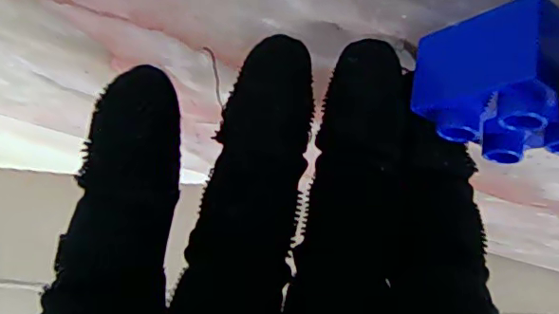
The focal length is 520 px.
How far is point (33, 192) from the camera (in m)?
0.28
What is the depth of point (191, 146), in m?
0.27
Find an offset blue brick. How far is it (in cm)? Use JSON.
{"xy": [490, 61], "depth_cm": 9.9}
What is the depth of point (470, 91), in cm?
10.0
